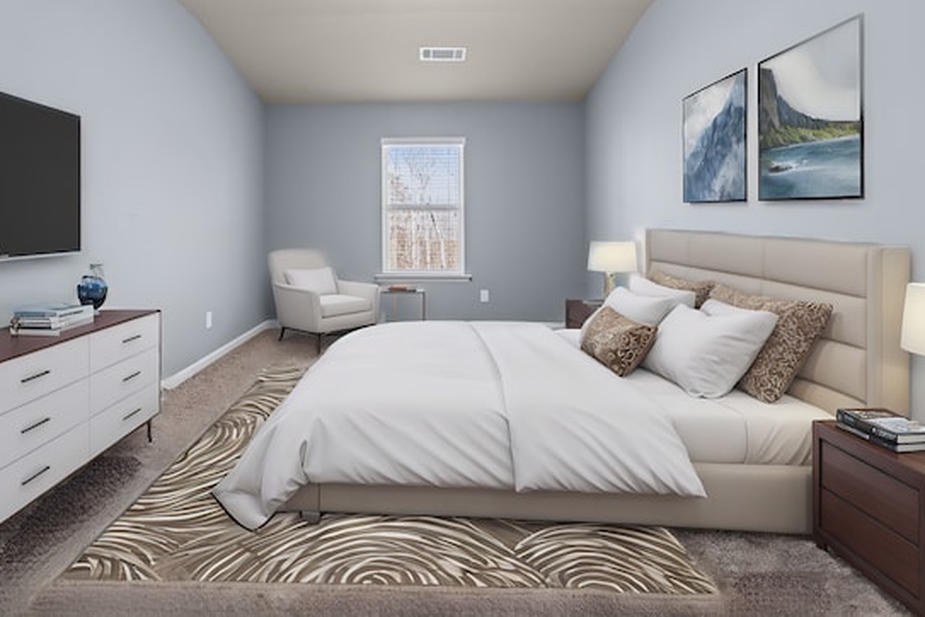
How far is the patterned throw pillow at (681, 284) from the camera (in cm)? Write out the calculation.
Edges: (648, 275), (713, 288)
Actual size ≈ 36.7 cm
Size in the image = √((713 - 648)² + (288 - 275)²) = 66 px
Focal length ≈ 600 px
Distance from the camera = focal length × actual size / size in the image = 600 × 36.7 / 66 = 333.6 cm
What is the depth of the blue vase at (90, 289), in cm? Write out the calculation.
Edges: (95, 262), (95, 310)
Actual size ≈ 23.6 cm
Size in the image = 310 - 262 = 48 px
Distance from the camera = focal length × actual size / size in the image = 600 × 23.6 / 48 = 295.0 cm
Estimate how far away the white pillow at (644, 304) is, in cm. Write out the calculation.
Edges: (605, 299), (667, 314)
Actual size ≈ 32.6 cm
Size in the image = √((667 - 605)² + (314 - 299)²) = 64 px
Distance from the camera = focal length × actual size / size in the image = 600 × 32.6 / 64 = 305.6 cm
